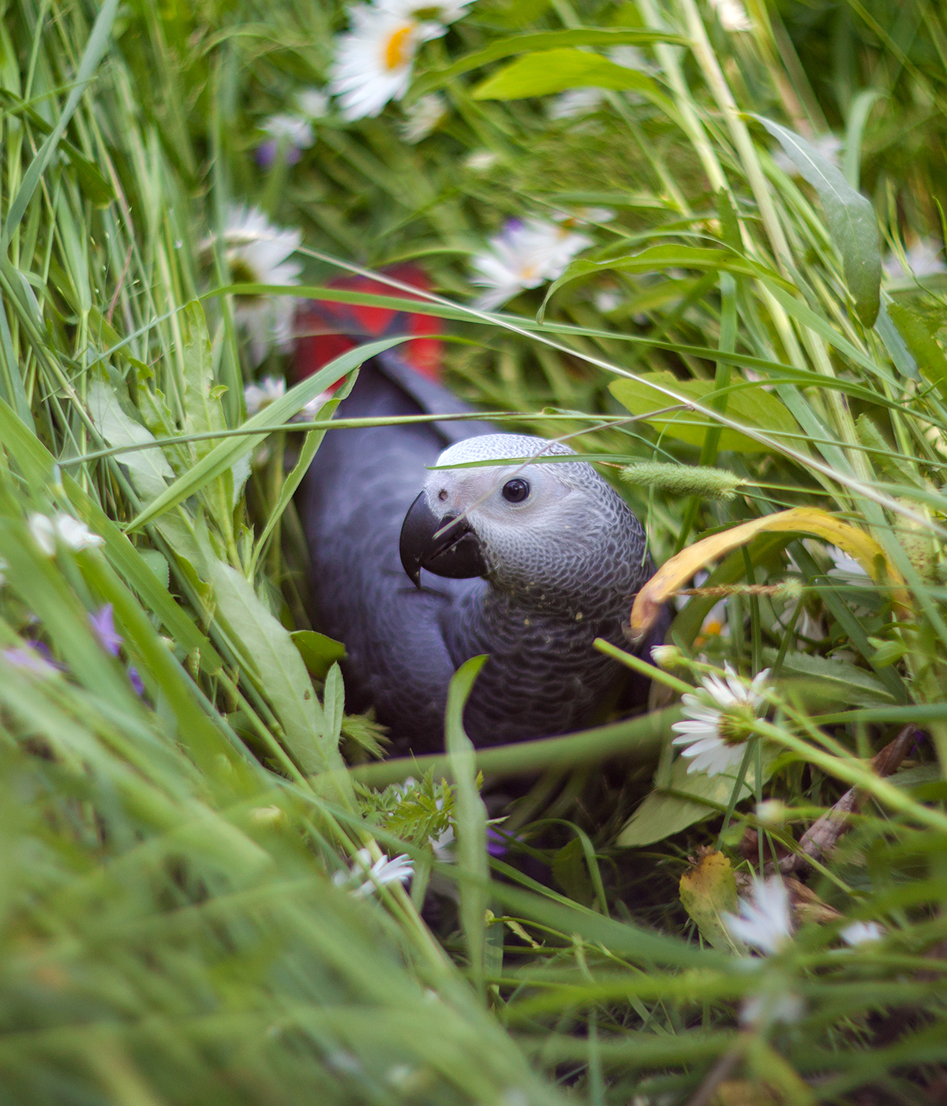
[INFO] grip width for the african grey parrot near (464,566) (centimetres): 10.3
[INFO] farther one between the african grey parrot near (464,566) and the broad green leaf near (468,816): african grey parrot
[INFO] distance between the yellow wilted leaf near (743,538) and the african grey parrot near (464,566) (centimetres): 9.0
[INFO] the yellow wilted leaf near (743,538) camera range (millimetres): 228
